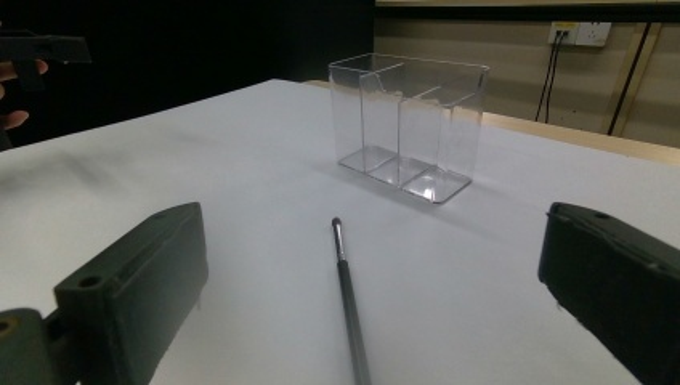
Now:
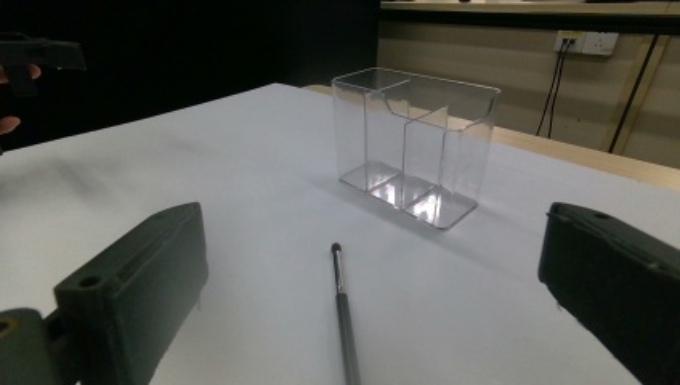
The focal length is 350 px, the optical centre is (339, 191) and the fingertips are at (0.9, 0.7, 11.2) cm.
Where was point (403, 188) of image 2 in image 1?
[399, 168]
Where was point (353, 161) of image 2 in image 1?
[351, 146]
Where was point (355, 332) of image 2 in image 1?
[357, 297]
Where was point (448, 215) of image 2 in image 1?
[443, 191]
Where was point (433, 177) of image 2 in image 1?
[428, 157]
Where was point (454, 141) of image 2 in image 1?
[446, 118]
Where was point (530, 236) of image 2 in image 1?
[524, 208]
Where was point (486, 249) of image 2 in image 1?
[481, 220]
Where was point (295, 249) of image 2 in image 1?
[297, 225]
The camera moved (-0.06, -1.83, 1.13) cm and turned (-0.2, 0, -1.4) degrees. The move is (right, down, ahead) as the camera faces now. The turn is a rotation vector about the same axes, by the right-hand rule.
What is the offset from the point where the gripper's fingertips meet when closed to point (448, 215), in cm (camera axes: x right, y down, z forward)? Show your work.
Match in image 1: (443, 191)
Lens distortion: small
Corrected for the turn = (443, 191) rotated by (0.2, 0, 1.4) degrees = (443, 192)
Shift in y = 192 - 215 = -23 px
Pixels from centre = 192 - 191 = 1 px
Depth = (focal length · move down - pixels from centre · move ahead) / shift = (350 · (-1.83) - 1 · 1.13) / (-23) = (-640.5 - 1.13) / (-23) = -641.63 / (-23) = 27.9 cm
Right of the camera = (x - centre x) · depth / focal length = (448 - 339) · 27.9 / 350 = 8.7 cm
Down from the camera = (y - centre y) · depth / focal length = (215 - 191) · 27.9 / 350 = 1.9 cm
From the fingertips = (right, down, depth) - fingertips = (8.7, 1.9, 27.9) - (0.9, 0.7, 11.2) = (7.8, 1.2, 16.7) cm
Between the fingers? no
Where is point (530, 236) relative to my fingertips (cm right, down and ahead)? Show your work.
Match in image 1: (524, 208)
Lens distortion: small
Corrected for the turn = (524, 208) rotated by (0.2, 0, 1.4) degrees = (524, 211)
Shift in y = 211 - 236 = -25 px
Pixels from centre = 211 - 191 = 20 px
Depth = (focal length · move down - pixels from centre · move ahead) / shift = (350 · (-1.83) - 20 · 1.13) / (-25) = (-640.5 - 22.6) / (-25) = -663.1 / (-25) = 26.5 cm
Right of the camera = (x - centre x) · depth / focal length = (530 - 339) · 26.5 / 350 = 14.5 cm
Down from the camera = (y - centre y) · depth / focal length = (236 - 191) · 26.5 / 350 = 3.4 cm
From the fingertips = (right, down, depth) - fingertips = (14.5, 3.4, 26.5) - (0.9, 0.7, 11.2) = (13.6, 2.7, 15.3) cm
Between the fingers? no
